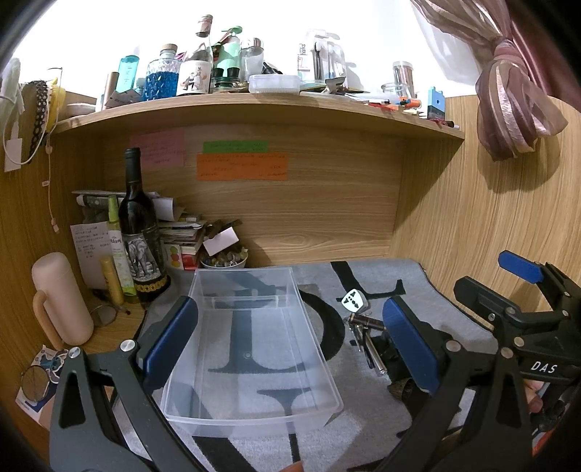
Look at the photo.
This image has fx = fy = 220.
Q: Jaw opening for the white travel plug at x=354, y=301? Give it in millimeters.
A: 41 millimeters
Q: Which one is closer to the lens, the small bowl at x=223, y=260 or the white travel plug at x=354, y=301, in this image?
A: The white travel plug
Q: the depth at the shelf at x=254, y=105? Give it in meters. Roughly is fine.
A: 0.26 meters
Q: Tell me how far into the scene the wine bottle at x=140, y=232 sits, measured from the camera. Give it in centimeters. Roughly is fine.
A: 30 centimeters
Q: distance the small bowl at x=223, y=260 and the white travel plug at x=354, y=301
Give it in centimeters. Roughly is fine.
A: 27 centimeters
